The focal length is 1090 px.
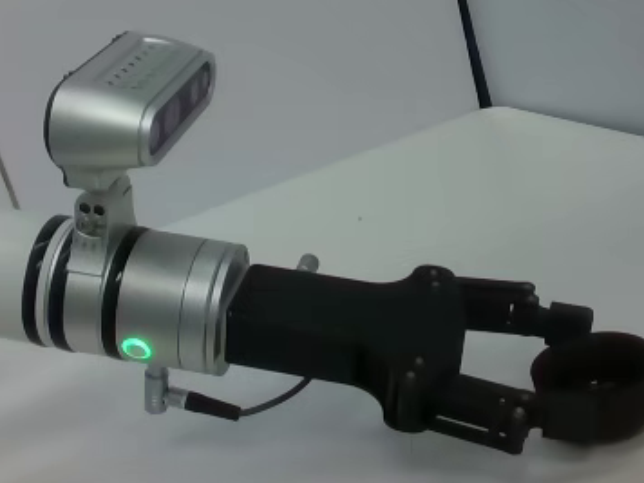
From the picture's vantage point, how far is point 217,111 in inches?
34.16

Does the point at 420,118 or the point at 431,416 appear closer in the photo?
the point at 431,416

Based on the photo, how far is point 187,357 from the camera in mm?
452

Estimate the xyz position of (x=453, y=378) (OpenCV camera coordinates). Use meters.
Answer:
(0.052, 0.054, 0.434)

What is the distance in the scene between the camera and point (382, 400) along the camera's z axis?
1.431 ft

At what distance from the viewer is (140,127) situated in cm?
40.8

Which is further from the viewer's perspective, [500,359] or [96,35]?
[96,35]

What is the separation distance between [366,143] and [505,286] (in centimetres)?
45.8

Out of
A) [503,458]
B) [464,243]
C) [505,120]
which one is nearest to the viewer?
[503,458]

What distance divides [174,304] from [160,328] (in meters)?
0.012

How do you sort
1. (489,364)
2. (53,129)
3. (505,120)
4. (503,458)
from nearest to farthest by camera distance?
(53,129) < (503,458) < (489,364) < (505,120)

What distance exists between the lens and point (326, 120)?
0.907m

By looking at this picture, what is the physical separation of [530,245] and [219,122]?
31.2cm

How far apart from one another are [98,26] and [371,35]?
0.744ft

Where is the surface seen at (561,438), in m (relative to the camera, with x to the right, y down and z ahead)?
(0.096, 0.079, 0.445)

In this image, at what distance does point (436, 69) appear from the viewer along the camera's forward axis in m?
0.935

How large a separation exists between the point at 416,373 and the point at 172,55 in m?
0.162

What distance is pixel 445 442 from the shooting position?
0.484 metres

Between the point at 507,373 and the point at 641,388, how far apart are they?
0.285ft

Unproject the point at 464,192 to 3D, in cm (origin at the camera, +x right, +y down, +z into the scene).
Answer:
(10.1, -3.5, 77.4)

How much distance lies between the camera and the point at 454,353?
434mm

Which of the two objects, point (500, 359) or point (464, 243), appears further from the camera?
point (464, 243)

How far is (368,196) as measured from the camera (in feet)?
2.687
